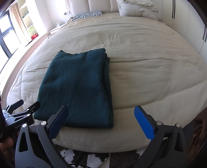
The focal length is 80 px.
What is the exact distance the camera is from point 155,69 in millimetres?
262

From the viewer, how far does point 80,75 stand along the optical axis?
226mm

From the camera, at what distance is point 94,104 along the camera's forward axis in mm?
179

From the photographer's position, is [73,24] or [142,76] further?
[73,24]

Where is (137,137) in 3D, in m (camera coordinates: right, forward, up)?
(0.092, 0.154, -0.138)

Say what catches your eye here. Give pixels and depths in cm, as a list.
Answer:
- green sweater (77,87): 20.5 cm
- bed (149,72): 25.9 cm

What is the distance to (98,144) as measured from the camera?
0.510 ft

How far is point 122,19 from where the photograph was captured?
0.750m

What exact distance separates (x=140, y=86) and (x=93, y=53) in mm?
200

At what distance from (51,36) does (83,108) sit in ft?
3.596

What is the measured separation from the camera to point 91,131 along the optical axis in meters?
0.178

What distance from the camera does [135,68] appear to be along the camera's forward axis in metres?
0.277

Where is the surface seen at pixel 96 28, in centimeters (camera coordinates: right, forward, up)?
(-4.1, 58.9, 47.5)

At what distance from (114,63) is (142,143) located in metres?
0.288

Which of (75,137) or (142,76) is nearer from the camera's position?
(75,137)

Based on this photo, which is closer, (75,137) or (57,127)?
(57,127)

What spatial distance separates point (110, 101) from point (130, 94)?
75mm
